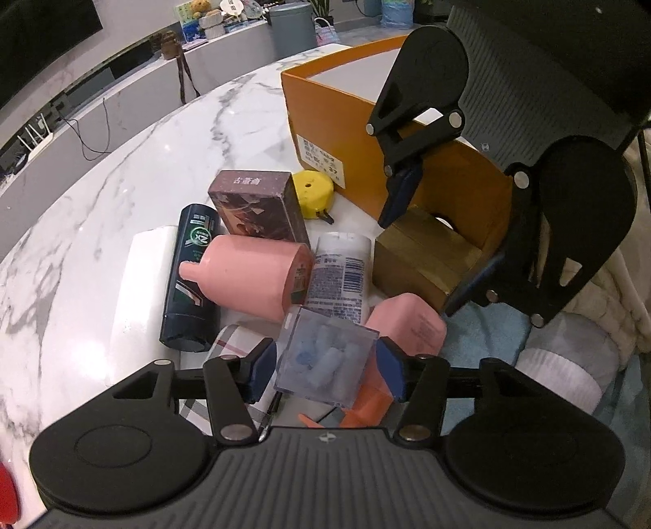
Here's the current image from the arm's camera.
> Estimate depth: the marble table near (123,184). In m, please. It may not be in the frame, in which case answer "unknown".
0.366 metres
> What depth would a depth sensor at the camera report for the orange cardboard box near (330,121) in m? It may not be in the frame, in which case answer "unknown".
0.218 metres
